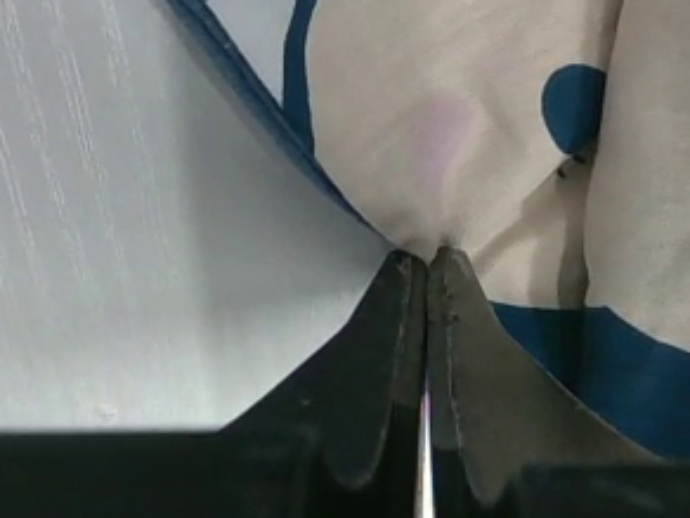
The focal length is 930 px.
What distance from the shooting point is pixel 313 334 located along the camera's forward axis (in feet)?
0.485

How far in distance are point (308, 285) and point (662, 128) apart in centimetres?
5.8

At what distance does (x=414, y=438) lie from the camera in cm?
8.6

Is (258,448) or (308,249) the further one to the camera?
(308,249)

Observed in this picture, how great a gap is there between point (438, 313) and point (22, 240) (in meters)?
0.055

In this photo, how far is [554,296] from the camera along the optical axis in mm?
158

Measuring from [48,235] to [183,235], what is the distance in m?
0.018

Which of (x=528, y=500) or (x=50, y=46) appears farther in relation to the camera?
(x=50, y=46)

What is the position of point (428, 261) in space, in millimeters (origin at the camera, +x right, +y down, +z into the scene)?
(13, 0, 140)

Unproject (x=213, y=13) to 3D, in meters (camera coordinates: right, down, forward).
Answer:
(-0.017, -0.031, 0.116)

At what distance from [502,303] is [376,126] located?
4.2 centimetres

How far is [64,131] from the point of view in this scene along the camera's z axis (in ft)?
0.388

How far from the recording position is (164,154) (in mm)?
124

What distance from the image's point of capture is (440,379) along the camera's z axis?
0.308 feet

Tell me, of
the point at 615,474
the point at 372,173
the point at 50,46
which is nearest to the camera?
the point at 615,474

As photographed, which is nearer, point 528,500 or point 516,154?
point 528,500

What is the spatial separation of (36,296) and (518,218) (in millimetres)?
73

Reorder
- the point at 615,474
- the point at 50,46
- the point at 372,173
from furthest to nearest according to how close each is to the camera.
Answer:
the point at 372,173 → the point at 50,46 → the point at 615,474

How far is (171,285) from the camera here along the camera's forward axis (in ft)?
0.441

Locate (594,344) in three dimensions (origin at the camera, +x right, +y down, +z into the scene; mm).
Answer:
(41, 14, 153)

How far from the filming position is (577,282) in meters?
0.158

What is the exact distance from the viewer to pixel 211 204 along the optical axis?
130 mm

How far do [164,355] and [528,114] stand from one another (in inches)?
2.57
